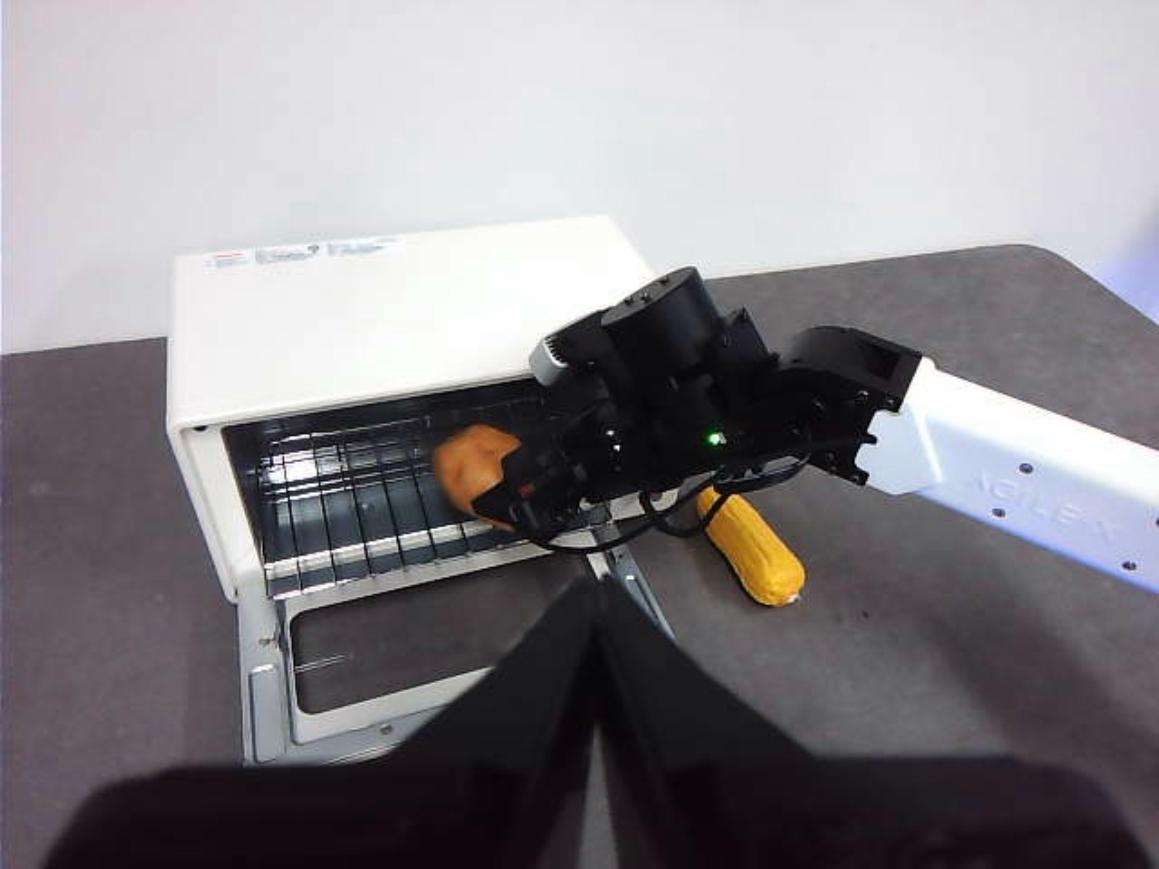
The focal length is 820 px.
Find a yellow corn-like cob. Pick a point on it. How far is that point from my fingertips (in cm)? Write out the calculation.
Where the fingertips would meet: pixel (599, 633), depth ≈ 12.3 cm
Yellow corn-like cob: pixel (766, 565), depth ≈ 65.2 cm
Ahead = object depth − fingertip depth = 65.2 − 12.3 = 52.9 cm
Right of the fingertips ≈ 13.7 cm
Down from the fingertips ≈ 7.4 cm
Straight-line distance = √(ahead² + right² + down²) = √(52.9² + 13.7² + 7.4²) = 55.1 cm
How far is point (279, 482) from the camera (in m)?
0.680
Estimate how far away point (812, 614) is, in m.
0.668
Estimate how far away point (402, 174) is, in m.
0.855
